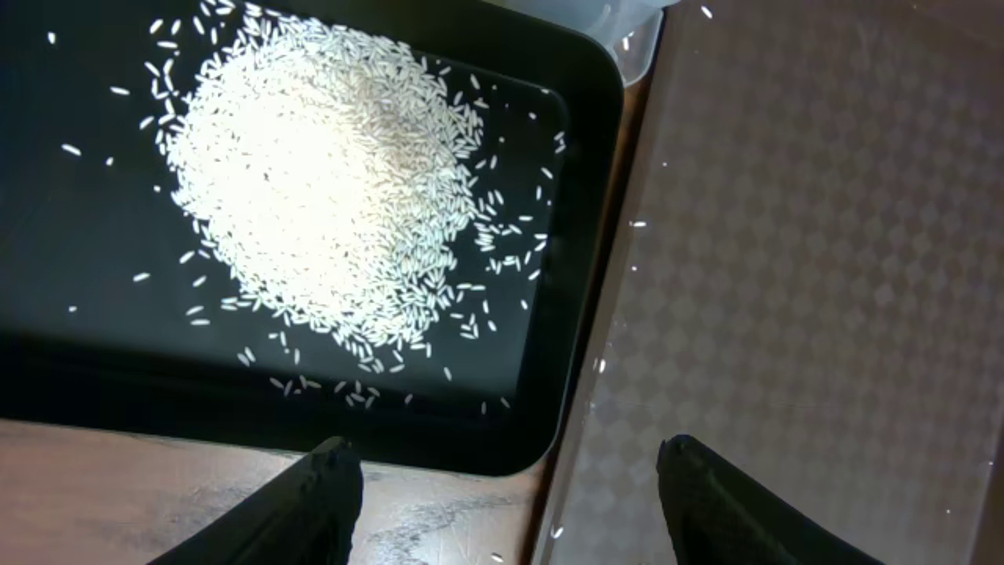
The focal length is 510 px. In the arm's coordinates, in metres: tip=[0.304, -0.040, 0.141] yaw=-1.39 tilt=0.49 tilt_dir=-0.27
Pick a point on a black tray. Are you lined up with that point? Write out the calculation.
Black tray: at (113, 366)
Going straight down, the gripper lands at: (431, 348)
Gap right in the picture ≈ -0.134 m
Gap up in the picture ≈ -0.005 m
Picture right, in the arm's axes = (cos(yaw), sin(yaw)) = (cos(-1.39), sin(-1.39)) = (0.180, -0.984)
Picture up, in the arm's axes = (-sin(yaw), cos(yaw)) = (0.984, 0.180)
Move = gap right × picture right + gap up × picture up = -0.134 × (0.180, -0.984) + (-0.005) × (0.984, 0.180) = (-0.029, 0.131) m
Target = tip + move = (0.304, -0.040) + (-0.029, 0.131) = (0.275, 0.091) m
Distance to move = √((-0.029)² + 0.131²) = 0.134 m
Lined up (within 0.02 m)? 0.134 ≥ 0.02, so no
